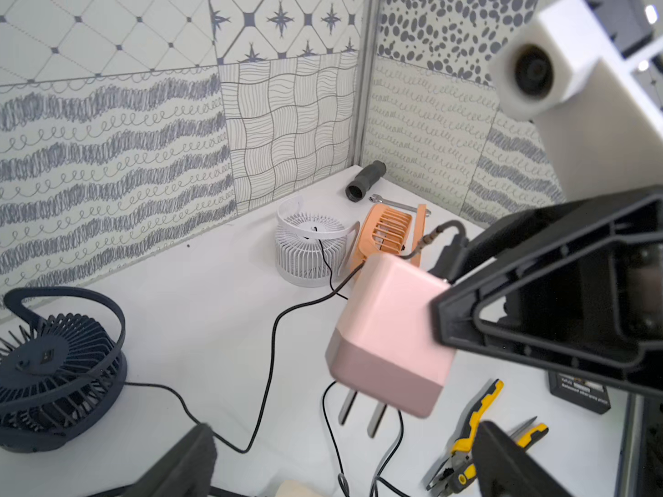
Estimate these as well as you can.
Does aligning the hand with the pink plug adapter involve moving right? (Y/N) Y
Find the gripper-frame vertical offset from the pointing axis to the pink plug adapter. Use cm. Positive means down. -0.9
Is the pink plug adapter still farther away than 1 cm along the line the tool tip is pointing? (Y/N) Y
